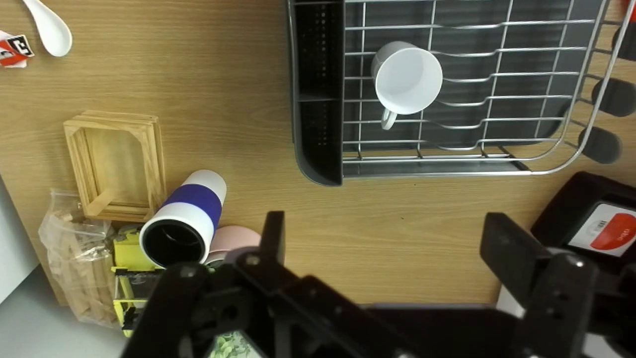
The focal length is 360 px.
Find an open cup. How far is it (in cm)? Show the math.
Pixel: (410, 82)
Edge pixels: (375, 88), (442, 75)
Size in the image = sqrt((442 - 375)^2 + (88 - 75)^2) = 68 px
Physical size ≈ 7.5 cm
Depth = focal length * physical size / size in the image = 360 * 7.5 / 68 = 39.7 cm
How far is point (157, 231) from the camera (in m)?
0.49
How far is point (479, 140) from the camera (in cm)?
52.3
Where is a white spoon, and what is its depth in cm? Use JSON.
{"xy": [52, 32], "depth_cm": 48.8}
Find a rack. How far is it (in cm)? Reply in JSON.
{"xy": [461, 90], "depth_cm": 50.7}
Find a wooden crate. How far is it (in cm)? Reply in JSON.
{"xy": [117, 169], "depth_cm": 60.7}
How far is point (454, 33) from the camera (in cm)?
46.8
